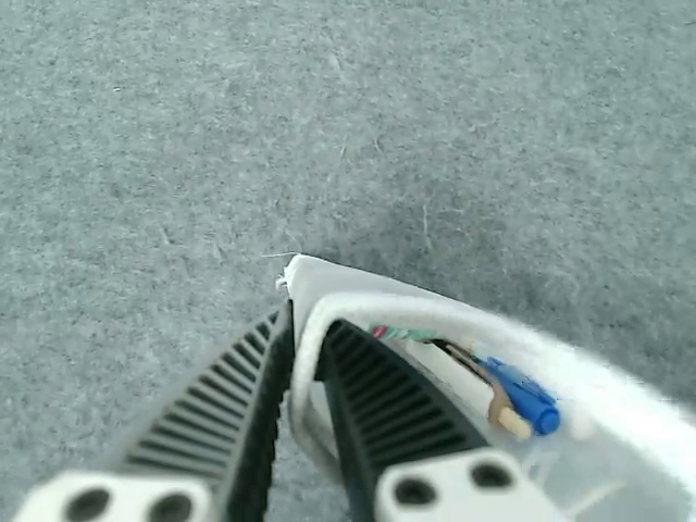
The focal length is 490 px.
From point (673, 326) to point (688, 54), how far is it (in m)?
0.199

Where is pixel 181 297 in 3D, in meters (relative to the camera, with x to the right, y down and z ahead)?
(-0.096, 0.019, 0.282)

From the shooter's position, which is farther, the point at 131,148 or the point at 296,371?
the point at 131,148

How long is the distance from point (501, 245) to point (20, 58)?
0.327 metres

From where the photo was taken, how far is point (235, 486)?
7.8cm

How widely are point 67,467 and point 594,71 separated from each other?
403 mm

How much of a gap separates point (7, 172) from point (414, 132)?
0.822 ft

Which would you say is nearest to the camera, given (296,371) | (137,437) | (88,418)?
(137,437)

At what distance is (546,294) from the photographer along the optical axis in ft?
0.965

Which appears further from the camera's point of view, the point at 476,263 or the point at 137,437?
the point at 476,263

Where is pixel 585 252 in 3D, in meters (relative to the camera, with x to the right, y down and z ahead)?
(0.146, -0.007, 0.302)

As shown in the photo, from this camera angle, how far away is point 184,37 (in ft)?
1.063

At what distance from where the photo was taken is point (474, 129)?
32.0 cm

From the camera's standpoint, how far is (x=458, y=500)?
0.229ft

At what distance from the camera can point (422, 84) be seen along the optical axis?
1.072 ft

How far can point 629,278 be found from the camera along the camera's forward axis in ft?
0.982

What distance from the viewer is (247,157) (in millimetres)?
306
